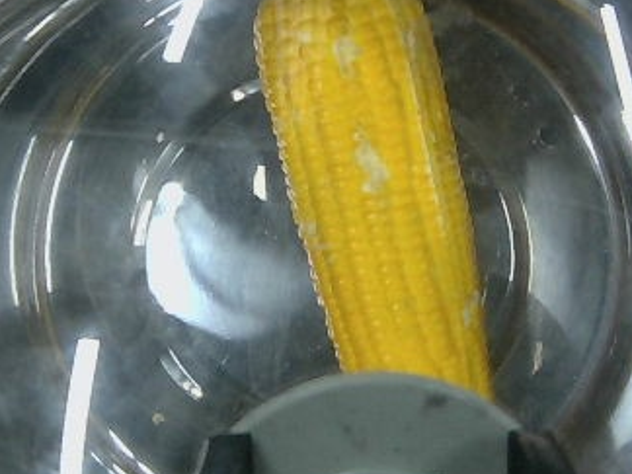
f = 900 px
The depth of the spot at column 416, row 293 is 25.5 centimeters.
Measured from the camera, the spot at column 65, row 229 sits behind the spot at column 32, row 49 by 5.7 centimeters.
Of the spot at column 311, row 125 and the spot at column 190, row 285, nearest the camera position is the spot at column 311, row 125.
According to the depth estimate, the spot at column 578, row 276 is 27.9 centimeters from the camera.
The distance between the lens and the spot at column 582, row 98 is 24.9 centimeters.
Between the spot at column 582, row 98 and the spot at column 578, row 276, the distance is 5.9 centimeters.
